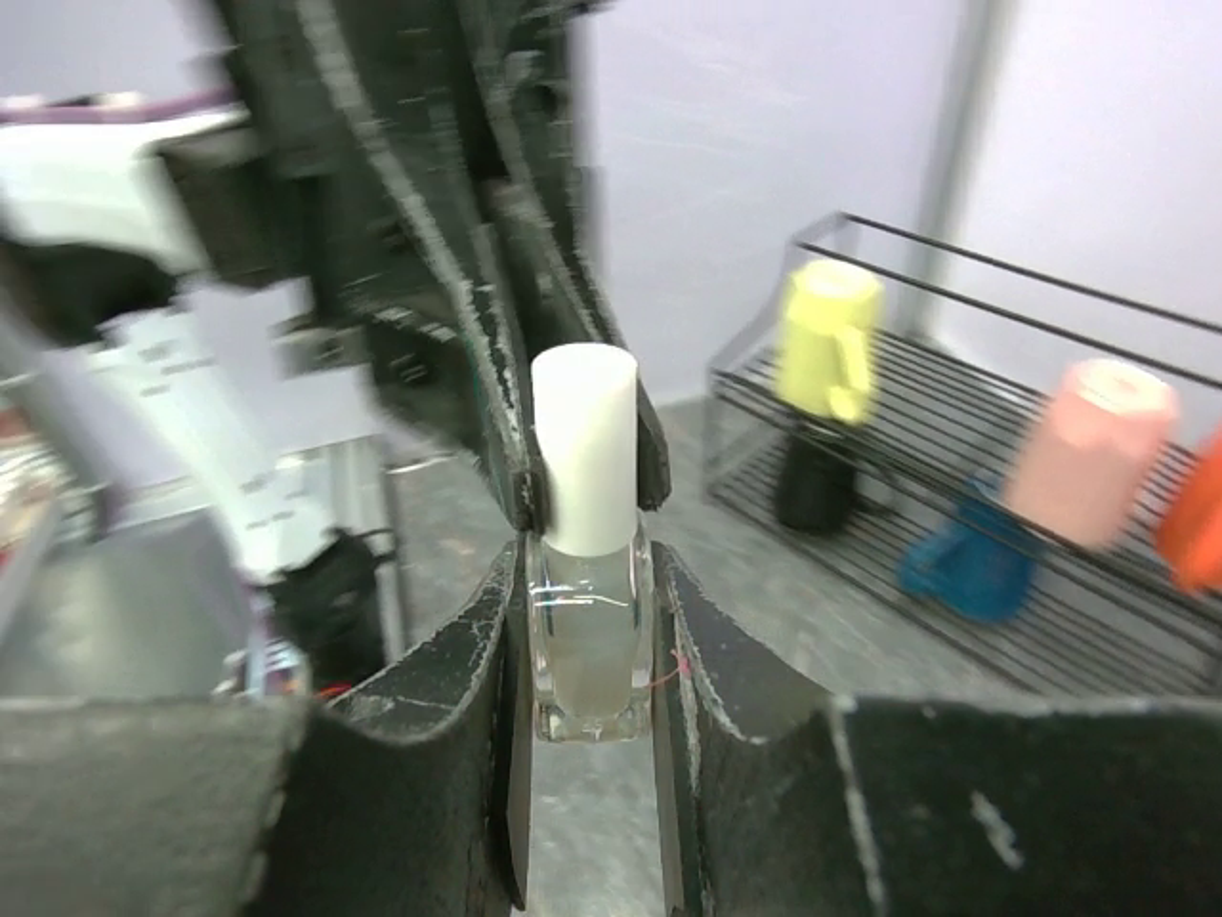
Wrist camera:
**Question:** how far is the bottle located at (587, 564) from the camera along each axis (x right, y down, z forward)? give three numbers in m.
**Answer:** (-0.003, 0.017, 0.119)

